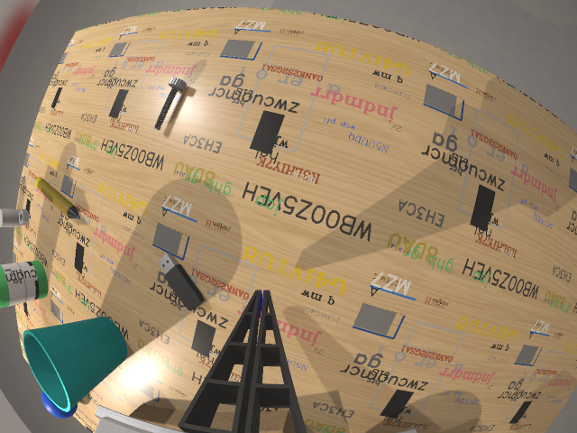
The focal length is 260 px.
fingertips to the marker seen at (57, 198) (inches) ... 9.5
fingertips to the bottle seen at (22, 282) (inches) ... 11.7
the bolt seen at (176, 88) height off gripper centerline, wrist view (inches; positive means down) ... -4.9
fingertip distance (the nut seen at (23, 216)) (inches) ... 14.0
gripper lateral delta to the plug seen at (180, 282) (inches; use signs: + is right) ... -2.5
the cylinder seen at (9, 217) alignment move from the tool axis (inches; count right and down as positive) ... -15.1, -0.6
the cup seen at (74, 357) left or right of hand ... left
